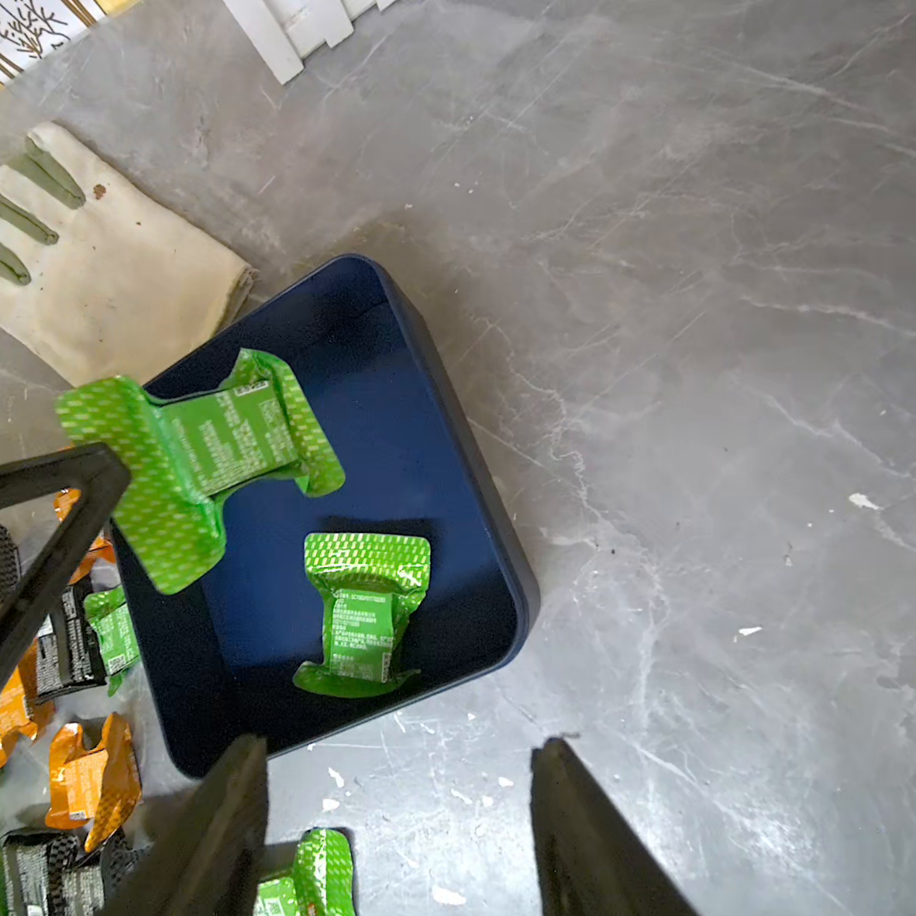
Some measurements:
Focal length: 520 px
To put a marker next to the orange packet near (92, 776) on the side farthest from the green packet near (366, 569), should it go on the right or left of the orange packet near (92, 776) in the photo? left
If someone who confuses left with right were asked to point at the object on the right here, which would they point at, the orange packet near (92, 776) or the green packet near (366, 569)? the orange packet
